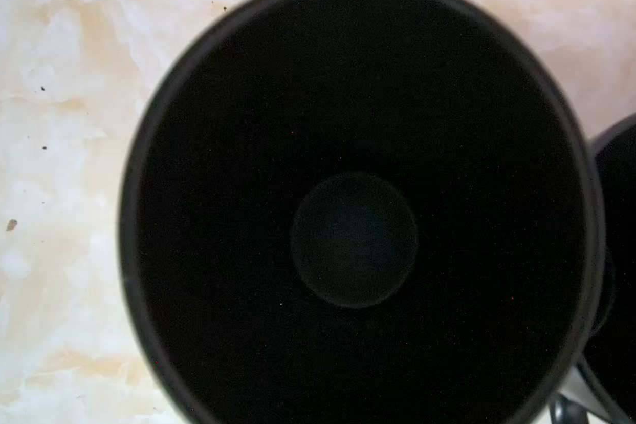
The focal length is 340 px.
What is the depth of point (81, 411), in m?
0.17
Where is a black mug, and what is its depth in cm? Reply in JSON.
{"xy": [364, 229], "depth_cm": 15.9}
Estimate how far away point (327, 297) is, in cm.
15.5
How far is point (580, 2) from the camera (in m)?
0.19
